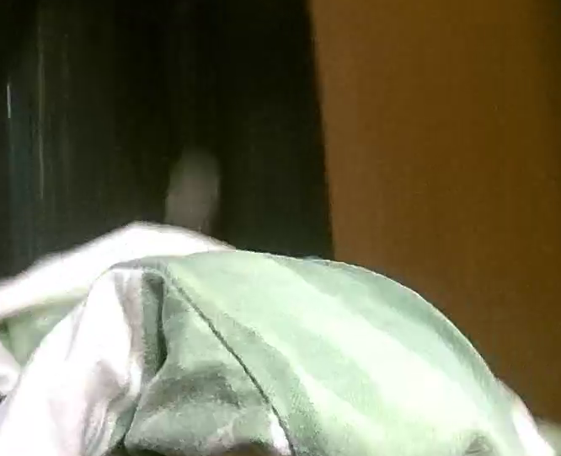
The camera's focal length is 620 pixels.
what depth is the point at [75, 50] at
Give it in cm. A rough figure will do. Approximately 177 centimeters
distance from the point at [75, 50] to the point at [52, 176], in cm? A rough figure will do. Approximately 40 centimeters
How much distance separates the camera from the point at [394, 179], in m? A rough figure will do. Approximately 0.43 meters
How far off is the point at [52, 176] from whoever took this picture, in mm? Approximately 1703 millimeters
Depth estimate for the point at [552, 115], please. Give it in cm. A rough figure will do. Approximately 32 centimeters
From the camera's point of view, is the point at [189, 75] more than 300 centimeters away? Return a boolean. False
